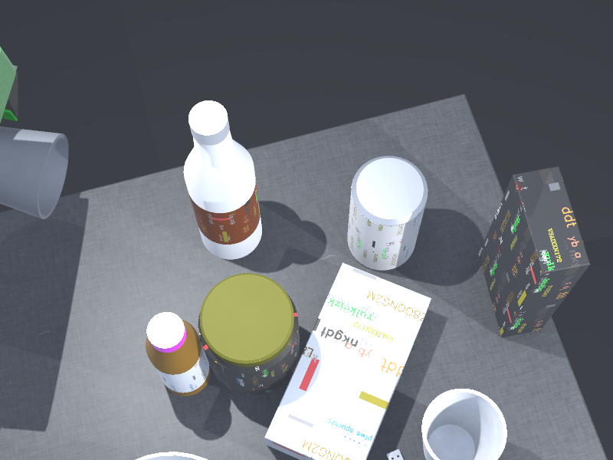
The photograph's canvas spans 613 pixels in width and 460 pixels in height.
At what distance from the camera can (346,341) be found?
0.893 m

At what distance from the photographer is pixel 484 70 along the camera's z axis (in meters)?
1.895

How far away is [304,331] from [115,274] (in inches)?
7.51

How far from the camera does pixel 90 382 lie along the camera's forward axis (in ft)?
3.021

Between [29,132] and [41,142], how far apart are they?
0.023m

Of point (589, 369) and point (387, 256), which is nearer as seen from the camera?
point (387, 256)

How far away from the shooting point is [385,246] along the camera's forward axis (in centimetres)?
89.5

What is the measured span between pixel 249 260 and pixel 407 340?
176 mm

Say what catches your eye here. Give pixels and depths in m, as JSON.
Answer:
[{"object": "jar", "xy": [250, 333], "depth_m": 0.825}, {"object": "bottle", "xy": [221, 185], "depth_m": 0.822}]

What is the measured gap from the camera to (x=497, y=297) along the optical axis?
0.920 metres

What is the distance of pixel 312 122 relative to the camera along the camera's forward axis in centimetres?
185.6

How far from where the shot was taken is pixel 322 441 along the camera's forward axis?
0.859 metres

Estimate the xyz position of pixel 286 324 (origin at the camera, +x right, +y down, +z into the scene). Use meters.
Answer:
(-0.016, 0.078, 0.827)

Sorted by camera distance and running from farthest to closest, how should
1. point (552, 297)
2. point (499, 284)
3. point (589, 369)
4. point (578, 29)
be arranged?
point (578, 29) > point (589, 369) > point (499, 284) > point (552, 297)

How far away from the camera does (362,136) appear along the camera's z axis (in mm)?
1014

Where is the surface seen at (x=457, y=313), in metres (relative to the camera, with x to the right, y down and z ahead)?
(0.143, 0.079, 0.943)

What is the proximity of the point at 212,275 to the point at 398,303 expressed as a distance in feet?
0.601

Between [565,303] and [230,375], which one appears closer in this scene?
[230,375]
